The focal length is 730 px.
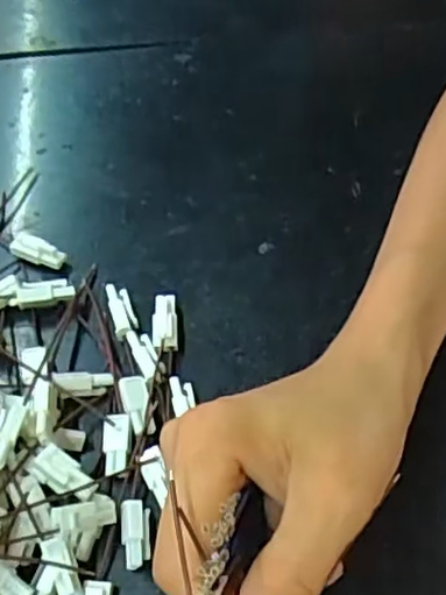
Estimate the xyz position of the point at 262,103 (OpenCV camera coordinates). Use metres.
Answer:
(0.021, -0.102, 0.400)

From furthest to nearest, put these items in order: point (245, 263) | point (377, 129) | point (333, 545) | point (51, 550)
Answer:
point (377, 129) > point (245, 263) > point (51, 550) > point (333, 545)

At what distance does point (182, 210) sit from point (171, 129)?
0.183 ft

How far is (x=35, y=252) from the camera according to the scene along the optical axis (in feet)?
1.134

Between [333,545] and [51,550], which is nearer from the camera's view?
[333,545]

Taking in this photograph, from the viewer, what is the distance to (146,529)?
0.274 meters

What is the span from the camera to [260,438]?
220 mm

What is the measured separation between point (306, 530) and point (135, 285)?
16.5cm

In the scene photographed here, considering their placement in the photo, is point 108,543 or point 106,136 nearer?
point 108,543

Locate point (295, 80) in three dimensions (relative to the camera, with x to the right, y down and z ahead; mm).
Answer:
(39, -115, 405)

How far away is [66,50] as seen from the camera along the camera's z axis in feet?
1.416

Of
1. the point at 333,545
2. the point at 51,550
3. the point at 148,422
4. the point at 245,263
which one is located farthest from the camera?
the point at 245,263

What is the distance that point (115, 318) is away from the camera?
0.324 metres

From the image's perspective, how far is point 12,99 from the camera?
0.412 metres

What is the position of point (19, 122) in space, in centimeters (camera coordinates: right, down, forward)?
(-10.7, -9.1, 40.1)

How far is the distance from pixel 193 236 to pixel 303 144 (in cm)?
7.8

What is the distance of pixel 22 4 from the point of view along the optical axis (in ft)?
1.475

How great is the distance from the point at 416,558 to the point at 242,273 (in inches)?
5.86

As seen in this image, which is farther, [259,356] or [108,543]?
[259,356]

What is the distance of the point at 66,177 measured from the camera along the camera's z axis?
38.2cm

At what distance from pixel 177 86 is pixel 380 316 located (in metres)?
0.204

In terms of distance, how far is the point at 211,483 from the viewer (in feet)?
0.698
